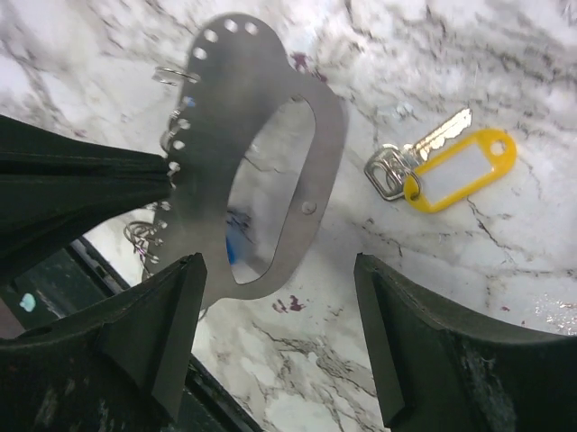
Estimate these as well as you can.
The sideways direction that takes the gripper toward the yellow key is right.
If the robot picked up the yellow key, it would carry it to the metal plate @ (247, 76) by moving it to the left in the frame.
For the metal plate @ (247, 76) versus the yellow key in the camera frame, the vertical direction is up.
